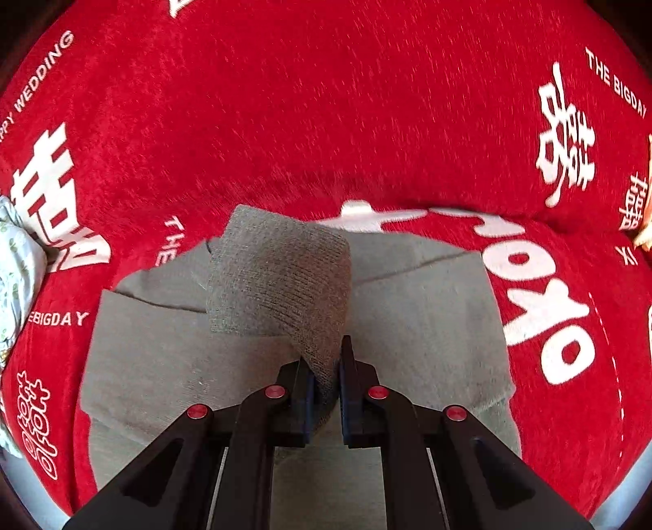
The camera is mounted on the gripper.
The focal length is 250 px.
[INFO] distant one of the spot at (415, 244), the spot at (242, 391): the spot at (415, 244)
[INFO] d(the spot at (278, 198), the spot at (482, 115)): 24.7 cm
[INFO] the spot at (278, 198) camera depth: 27.5 cm
